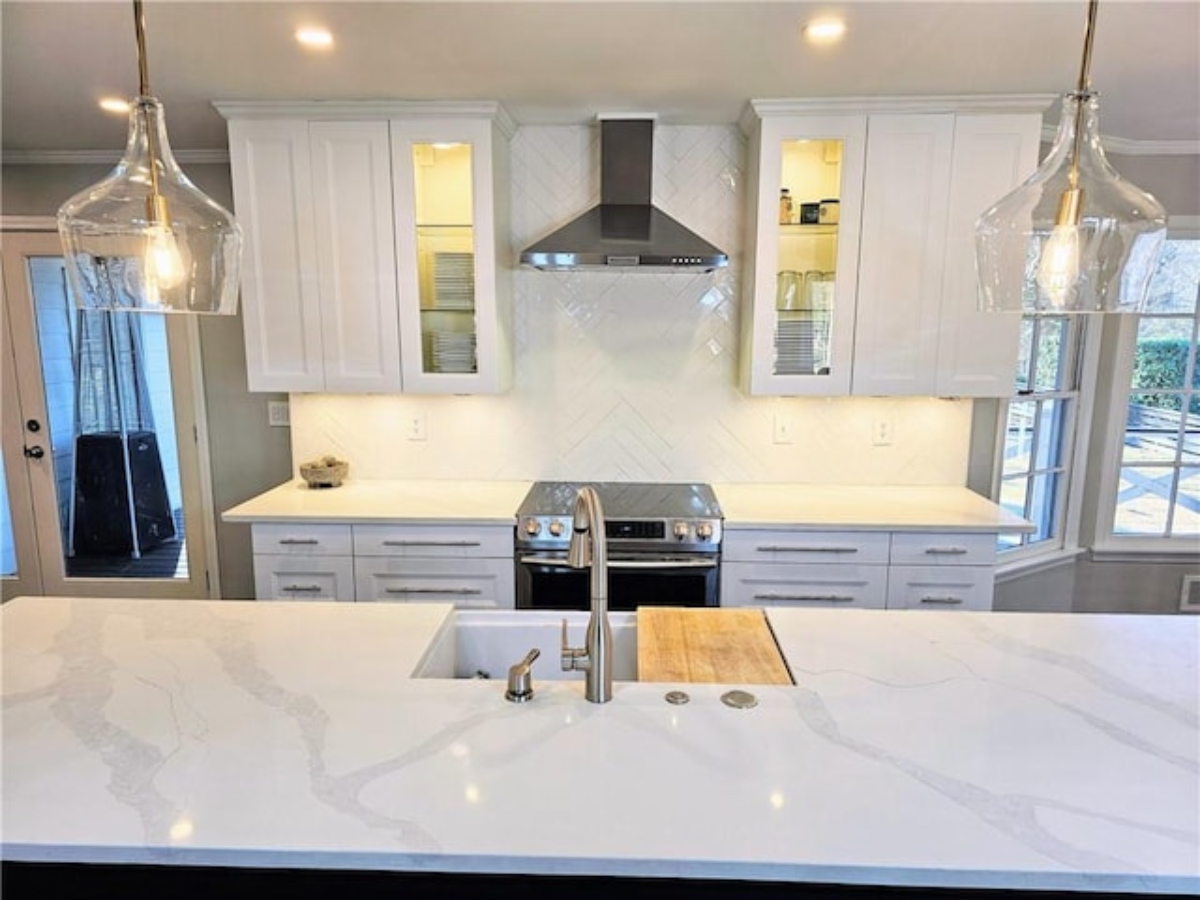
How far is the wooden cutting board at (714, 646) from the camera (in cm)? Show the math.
Edge pixels: (636, 645), (779, 647)
True size ≈ 32.0 cm
Size in pixels = sqrt((779 - 636)^2 + (647 - 645)^2) = 143 px
Focal length ≈ 710 px
Distance from the camera = focal length * true size / size in pixels = 710 * 32.0 / 143 = 158.9 cm
